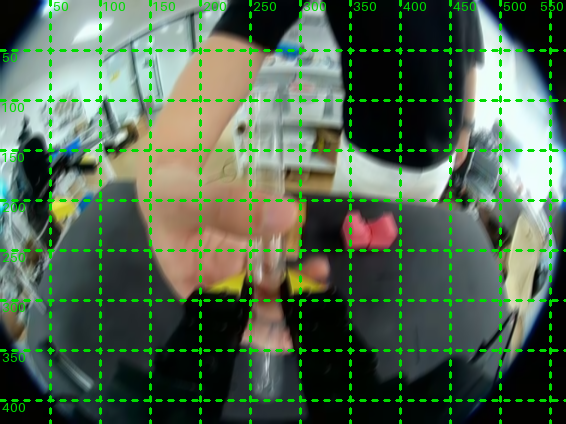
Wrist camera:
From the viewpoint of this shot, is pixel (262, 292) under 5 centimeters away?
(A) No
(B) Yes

(A)

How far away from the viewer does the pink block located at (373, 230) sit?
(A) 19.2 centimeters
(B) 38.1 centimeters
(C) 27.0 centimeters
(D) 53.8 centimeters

(C)

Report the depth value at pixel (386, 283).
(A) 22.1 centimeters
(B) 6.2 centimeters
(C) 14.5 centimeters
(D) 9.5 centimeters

(A)

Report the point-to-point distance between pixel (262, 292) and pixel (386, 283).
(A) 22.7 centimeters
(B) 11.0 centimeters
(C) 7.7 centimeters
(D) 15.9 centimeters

(A)

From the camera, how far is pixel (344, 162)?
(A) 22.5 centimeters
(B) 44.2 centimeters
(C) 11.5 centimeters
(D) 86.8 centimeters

(B)

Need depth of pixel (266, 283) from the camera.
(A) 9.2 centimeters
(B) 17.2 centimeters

(A)

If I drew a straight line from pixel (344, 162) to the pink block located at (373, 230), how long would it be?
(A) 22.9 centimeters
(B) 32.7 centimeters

(A)

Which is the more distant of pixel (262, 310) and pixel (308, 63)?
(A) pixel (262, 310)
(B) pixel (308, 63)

(B)

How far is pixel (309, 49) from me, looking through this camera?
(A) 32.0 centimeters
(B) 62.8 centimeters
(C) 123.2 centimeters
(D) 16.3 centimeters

(C)

